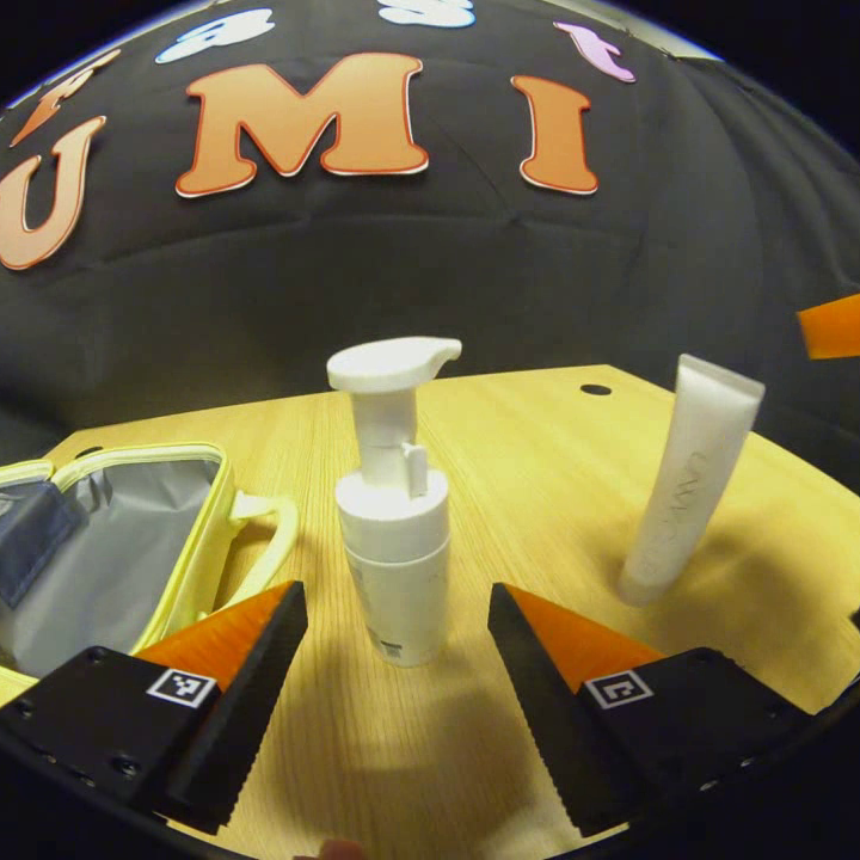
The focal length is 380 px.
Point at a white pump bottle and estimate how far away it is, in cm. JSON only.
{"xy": [394, 526], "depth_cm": 12.5}
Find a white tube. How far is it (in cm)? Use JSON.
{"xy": [687, 484], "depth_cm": 15.6}
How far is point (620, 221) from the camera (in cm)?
55.1
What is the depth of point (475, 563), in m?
0.267
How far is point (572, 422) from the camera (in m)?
0.485
